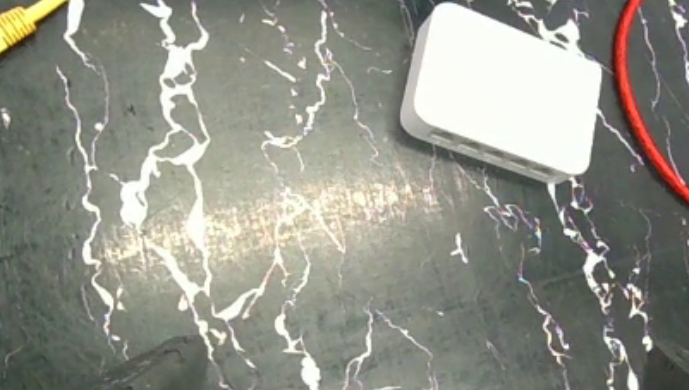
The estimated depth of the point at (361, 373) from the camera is 0.355 m.
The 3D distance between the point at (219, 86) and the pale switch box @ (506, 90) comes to 0.145 m.
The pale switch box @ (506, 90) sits 0.388 m from the camera.
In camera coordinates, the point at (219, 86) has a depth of 0.371 m.
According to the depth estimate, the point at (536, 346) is 0.383 m from the camera.
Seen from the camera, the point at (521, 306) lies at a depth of 0.386 m.
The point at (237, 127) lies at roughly 0.369 m from the camera.
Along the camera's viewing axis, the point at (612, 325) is 0.398 m out.
